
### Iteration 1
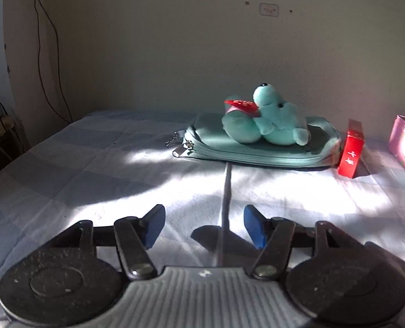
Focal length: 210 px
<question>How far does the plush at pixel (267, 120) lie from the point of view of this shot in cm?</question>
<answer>roughly 22.5cm</answer>
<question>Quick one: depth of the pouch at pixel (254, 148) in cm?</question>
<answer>roughly 25.7cm</answer>
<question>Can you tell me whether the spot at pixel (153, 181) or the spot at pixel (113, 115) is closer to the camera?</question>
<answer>the spot at pixel (153, 181)</answer>

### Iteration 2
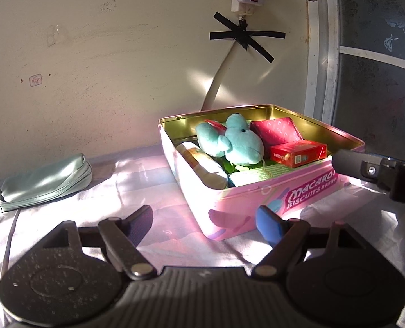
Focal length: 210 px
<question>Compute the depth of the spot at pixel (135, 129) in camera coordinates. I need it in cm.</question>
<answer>roughly 48.1cm</answer>
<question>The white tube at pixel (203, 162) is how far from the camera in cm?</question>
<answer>roughly 29.4cm</answer>
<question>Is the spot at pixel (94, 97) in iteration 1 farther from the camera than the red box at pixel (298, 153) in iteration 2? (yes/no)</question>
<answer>yes</answer>
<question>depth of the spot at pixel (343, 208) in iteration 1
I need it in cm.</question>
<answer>roughly 18.4cm</answer>
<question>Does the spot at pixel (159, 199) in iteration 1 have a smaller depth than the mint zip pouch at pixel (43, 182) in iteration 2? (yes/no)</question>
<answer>yes</answer>
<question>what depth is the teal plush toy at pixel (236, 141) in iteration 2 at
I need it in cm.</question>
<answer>roughly 30.1cm</answer>
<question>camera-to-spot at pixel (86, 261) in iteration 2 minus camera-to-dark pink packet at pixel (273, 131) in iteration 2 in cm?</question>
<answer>roughly -31.0cm</answer>
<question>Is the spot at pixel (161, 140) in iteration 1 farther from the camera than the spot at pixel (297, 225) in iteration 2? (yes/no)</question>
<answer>yes</answer>
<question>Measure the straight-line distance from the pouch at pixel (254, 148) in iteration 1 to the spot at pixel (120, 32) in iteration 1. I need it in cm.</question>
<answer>roughly 37.6cm</answer>
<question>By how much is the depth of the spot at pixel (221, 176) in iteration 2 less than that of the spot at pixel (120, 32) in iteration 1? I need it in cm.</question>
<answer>8.3cm</answer>
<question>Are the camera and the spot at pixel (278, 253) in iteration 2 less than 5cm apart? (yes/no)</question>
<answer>no</answer>
